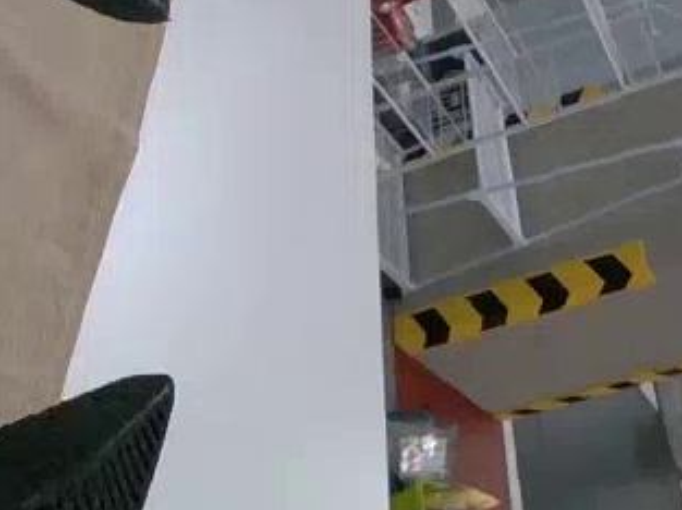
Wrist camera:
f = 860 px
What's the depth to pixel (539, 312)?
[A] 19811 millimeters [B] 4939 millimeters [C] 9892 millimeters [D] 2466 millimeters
[D] 2466 millimeters

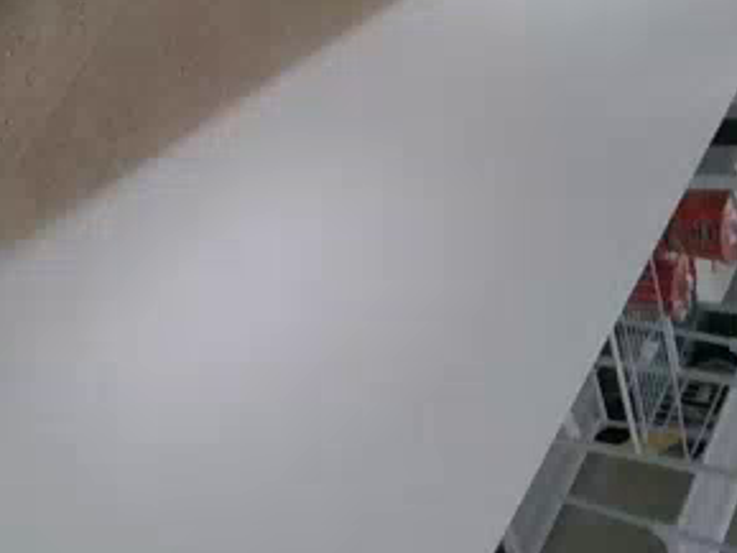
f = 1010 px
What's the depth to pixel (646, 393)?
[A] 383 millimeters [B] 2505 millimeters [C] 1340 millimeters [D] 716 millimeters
[B] 2505 millimeters

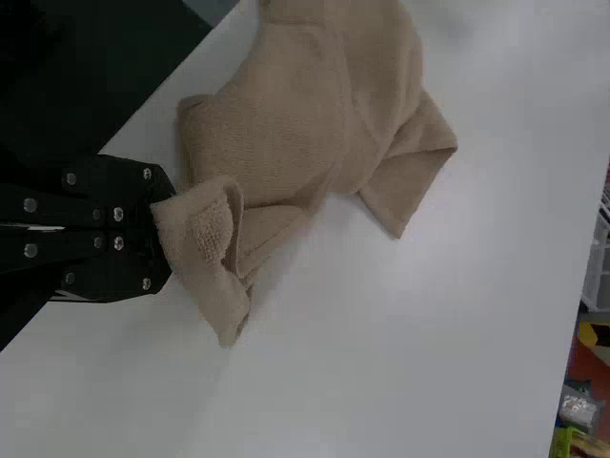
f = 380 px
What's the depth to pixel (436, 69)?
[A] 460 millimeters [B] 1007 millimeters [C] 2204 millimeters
[A] 460 millimeters

